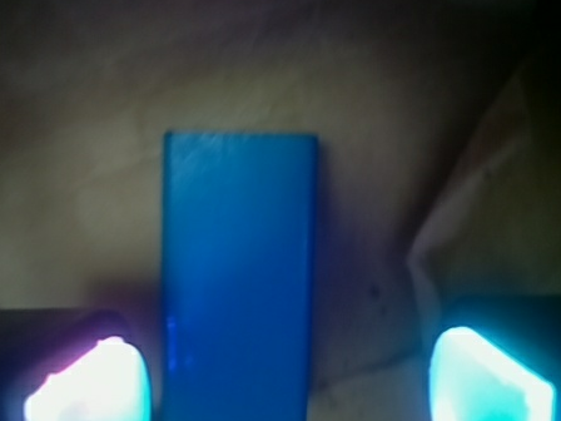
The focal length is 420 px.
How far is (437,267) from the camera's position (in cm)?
9.2

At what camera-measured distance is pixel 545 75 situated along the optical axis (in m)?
0.089

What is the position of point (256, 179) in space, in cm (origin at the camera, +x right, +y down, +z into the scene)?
(-0.5, -0.6, 7.8)

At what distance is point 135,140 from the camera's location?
8.4 centimetres

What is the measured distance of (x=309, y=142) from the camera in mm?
78

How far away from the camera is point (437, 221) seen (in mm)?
91

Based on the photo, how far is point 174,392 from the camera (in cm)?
8.1

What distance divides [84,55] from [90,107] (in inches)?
0.42

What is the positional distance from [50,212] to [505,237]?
0.099m

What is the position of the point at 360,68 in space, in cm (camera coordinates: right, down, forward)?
(1.7, -3.0, 8.6)

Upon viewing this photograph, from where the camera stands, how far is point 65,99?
3.25 inches

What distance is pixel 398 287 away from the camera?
92 millimetres

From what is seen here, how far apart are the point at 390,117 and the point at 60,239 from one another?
0.074 meters

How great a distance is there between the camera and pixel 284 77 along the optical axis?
85 mm

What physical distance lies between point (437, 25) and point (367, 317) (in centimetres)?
6.5

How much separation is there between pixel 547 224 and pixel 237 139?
0.073 meters

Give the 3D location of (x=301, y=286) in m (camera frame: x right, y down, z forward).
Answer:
(0.004, 0.015, 0.080)

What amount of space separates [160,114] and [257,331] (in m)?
0.048
